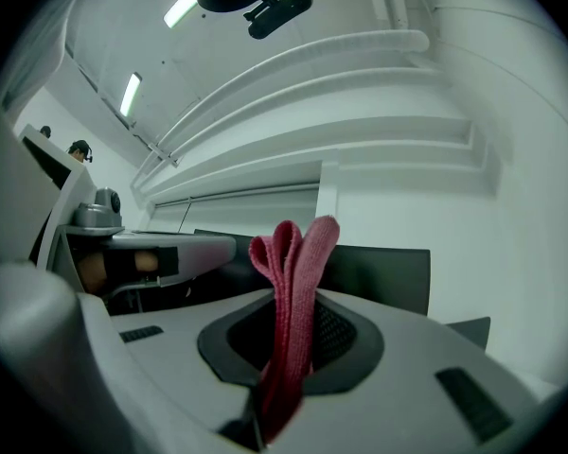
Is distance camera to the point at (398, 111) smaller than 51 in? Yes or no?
Yes.
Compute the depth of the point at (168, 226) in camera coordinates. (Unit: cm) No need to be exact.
203 cm.
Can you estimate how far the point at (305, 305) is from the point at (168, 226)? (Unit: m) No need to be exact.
2.77 m.
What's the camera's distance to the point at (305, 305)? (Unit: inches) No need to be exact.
3 in.
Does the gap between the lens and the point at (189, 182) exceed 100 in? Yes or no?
No.
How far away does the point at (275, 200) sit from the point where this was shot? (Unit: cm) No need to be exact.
113 cm.
